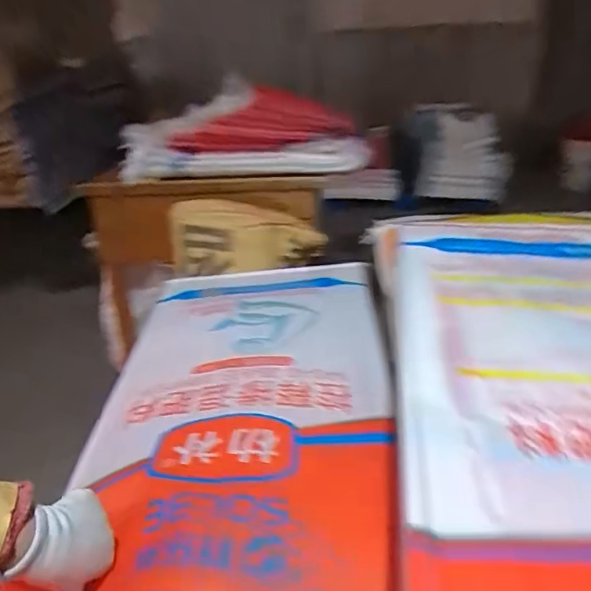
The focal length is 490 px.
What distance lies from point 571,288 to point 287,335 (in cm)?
43.2

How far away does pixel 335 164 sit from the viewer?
1.165 metres

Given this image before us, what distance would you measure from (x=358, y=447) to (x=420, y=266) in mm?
315

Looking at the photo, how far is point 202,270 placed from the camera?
3.741 feet

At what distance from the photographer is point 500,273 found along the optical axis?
717 millimetres

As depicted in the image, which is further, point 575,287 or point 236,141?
point 236,141

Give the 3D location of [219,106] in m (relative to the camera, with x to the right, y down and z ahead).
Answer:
(-0.179, -0.443, 1.155)

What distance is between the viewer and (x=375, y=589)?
1.471ft

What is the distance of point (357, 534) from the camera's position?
1.604ft

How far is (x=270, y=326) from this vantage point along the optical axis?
0.858m

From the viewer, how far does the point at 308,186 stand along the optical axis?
45.33 inches

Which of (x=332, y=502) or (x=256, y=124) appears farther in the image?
(x=256, y=124)

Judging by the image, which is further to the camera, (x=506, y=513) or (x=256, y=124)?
(x=256, y=124)

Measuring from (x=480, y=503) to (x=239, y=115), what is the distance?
3.032ft

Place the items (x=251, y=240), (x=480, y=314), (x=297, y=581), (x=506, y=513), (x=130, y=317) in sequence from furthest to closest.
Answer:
1. (x=130, y=317)
2. (x=251, y=240)
3. (x=480, y=314)
4. (x=297, y=581)
5. (x=506, y=513)

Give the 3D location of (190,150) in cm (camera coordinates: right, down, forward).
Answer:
(-24.6, -34.0, 115.3)

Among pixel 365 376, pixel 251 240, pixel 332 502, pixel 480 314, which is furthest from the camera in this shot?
pixel 251 240

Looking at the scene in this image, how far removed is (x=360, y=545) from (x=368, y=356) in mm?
317

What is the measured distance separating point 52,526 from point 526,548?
39.0 cm

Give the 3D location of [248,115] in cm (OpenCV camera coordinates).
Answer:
(-10.2, -39.2, 107.6)

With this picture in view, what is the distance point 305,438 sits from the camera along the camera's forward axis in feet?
1.955

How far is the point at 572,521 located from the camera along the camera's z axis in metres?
0.371

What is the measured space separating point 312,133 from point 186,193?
1.038ft
